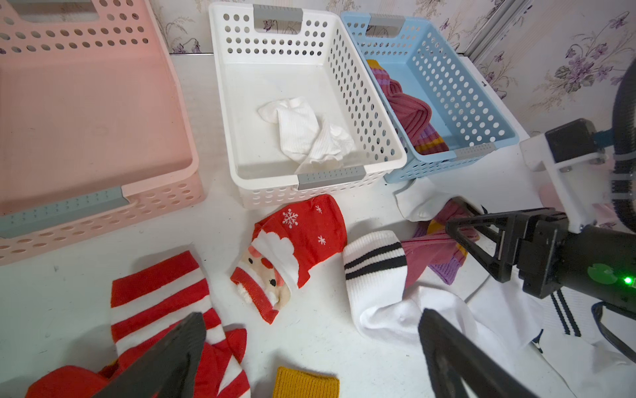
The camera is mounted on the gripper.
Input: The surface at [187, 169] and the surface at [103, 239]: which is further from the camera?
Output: Ranking the surface at [187, 169] and the surface at [103, 239] by depth, the farther comes out as the surface at [103, 239].
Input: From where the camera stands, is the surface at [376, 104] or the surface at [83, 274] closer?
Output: Of the two, the surface at [376, 104] and the surface at [83, 274], the one nearest the camera is the surface at [83, 274].
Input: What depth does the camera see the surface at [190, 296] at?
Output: Seen from the camera, the surface at [190, 296] lies at a depth of 23.2 centimeters.
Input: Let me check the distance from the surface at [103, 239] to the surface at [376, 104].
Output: The surface at [376, 104] lies at a distance from the surface at [103, 239] of about 36.6 centimeters.
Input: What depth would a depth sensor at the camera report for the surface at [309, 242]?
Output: From the viewpoint of this photo, the surface at [309, 242] is 27.8 centimeters away.
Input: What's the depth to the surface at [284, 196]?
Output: The surface at [284, 196] lies at roughly 27.5 centimeters from the camera.
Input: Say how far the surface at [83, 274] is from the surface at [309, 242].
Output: The estimated distance from the surface at [309, 242] to the surface at [83, 274] is 23.6 centimeters.
